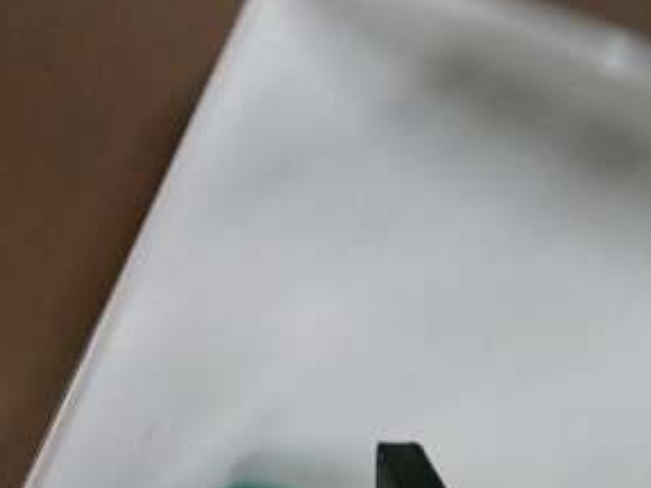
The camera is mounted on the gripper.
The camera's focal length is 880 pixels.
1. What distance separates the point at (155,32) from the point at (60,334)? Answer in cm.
about 11.6 cm
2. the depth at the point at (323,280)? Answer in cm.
about 27.0 cm
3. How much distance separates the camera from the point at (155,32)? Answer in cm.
about 30.4 cm
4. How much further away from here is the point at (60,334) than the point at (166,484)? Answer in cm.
about 5.7 cm
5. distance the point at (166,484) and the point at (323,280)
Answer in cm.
about 7.5 cm
